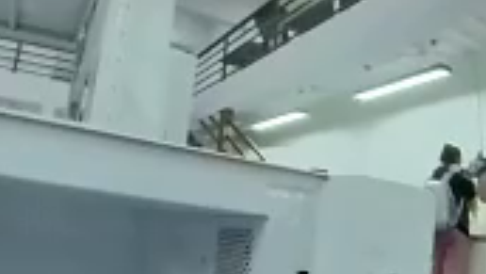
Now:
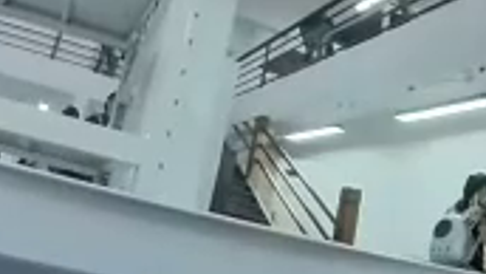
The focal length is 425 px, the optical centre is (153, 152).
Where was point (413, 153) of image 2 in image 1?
[376, 131]
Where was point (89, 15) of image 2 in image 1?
[35, 20]
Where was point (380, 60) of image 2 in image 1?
[333, 43]
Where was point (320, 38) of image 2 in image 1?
[275, 26]
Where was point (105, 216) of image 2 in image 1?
out of view
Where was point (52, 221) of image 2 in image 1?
out of view
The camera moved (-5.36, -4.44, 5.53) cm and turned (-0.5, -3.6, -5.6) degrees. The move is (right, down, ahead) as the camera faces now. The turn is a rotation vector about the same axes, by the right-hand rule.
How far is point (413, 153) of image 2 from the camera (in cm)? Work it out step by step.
Same point in image 1: (376, 131)
Lens distortion: too large to triangulate
Depth ≈ 419.3 cm
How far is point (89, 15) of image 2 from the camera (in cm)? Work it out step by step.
Same point in image 1: (35, 20)
Lens distortion: too large to triangulate
Depth ≈ 121.8 cm
